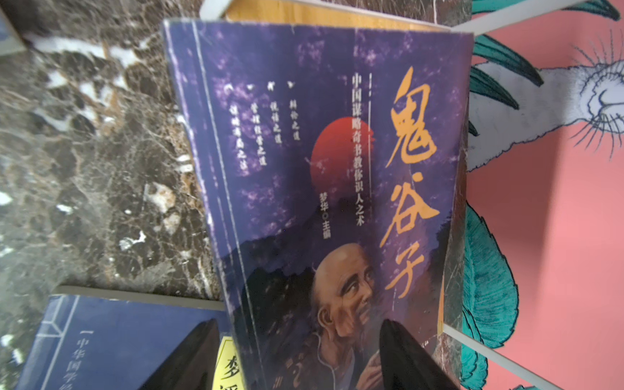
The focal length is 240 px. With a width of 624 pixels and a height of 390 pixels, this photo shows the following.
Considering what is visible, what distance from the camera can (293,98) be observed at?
0.09 m

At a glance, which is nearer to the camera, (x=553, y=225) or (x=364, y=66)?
(x=364, y=66)

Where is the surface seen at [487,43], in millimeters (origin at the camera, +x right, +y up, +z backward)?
(215, 175, -315)

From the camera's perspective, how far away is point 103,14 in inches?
4.22

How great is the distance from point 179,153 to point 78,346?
100 millimetres

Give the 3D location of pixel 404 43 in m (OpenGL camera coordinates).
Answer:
(0.041, 0.064, -0.112)

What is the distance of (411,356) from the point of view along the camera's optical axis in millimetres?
72

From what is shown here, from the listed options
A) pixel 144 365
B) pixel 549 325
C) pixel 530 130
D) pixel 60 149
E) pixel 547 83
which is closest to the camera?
pixel 60 149

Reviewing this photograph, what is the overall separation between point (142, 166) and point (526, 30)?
0.40 m

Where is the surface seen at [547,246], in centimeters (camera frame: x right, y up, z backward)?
(29.7, -6.1, -32.6)

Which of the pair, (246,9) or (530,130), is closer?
(246,9)

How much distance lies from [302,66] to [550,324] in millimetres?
459

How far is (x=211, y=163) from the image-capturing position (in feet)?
0.27

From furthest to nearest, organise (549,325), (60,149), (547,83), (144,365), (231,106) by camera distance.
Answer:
(549,325)
(547,83)
(144,365)
(60,149)
(231,106)

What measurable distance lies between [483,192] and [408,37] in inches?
12.84

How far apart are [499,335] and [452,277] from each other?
0.13 meters

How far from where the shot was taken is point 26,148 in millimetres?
97

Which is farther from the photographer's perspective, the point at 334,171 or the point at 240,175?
the point at 334,171

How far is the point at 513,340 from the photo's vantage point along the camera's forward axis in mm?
384

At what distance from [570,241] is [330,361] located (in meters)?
0.35

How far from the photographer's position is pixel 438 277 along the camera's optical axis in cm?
17.6

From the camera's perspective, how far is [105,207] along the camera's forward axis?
116mm

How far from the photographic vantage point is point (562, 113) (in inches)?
11.24
